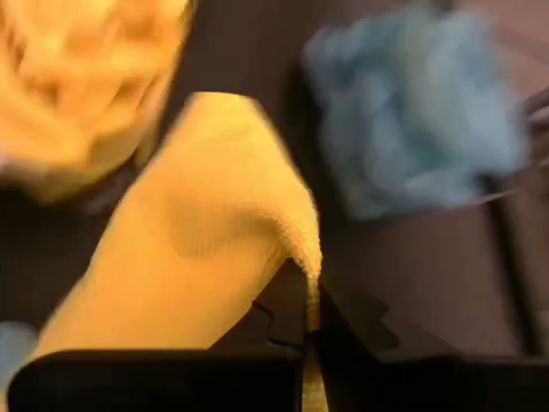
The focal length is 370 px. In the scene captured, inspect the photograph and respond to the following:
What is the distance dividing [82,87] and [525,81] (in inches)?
112.17

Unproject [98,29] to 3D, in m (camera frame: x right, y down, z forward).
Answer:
(-0.099, -0.100, 0.209)

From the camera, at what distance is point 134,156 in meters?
0.312

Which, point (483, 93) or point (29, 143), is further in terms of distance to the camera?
point (483, 93)

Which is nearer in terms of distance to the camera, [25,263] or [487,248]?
[25,263]

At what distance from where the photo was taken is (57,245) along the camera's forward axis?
0.272 meters

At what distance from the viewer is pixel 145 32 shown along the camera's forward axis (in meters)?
0.244

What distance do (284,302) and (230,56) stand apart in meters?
0.365

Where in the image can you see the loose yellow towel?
[219,206]

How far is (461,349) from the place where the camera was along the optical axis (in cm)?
40.5

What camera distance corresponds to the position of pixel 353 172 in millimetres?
381

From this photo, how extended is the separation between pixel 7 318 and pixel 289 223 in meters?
0.247

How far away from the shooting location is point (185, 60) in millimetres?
365

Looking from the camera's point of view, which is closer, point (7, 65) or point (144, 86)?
point (7, 65)

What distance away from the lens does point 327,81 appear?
1.326ft

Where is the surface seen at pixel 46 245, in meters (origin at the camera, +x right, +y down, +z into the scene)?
(-0.166, 0.029, 0.268)

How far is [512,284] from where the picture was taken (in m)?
0.474

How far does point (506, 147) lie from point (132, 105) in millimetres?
313
